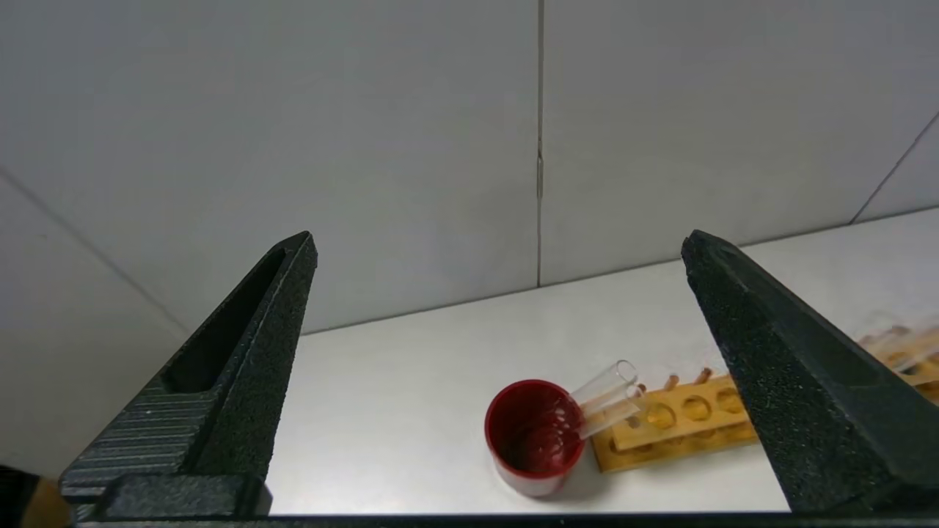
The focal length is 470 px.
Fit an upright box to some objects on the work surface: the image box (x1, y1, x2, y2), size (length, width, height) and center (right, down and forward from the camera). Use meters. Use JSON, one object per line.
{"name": "red cup", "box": [485, 380, 585, 496], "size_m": [0.085, 0.081, 0.091], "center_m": [0.058, 0.161, 0.420]}

